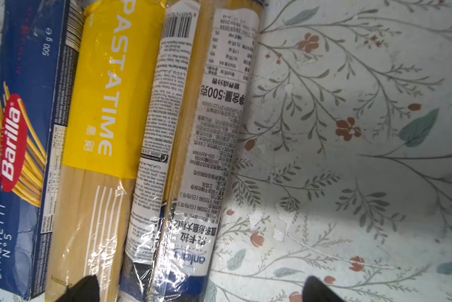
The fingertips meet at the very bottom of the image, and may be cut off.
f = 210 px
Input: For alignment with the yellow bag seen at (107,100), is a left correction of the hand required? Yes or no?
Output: yes
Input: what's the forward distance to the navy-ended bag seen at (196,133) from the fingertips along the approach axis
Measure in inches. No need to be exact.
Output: About 4 in, forward only.
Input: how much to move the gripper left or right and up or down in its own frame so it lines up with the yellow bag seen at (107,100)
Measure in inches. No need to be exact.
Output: It's 3 in left and 2 in up.
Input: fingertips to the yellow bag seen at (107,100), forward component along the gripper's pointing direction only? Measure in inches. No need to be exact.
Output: That'd be 5 in.
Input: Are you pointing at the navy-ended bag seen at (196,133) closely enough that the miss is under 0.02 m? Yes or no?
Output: no
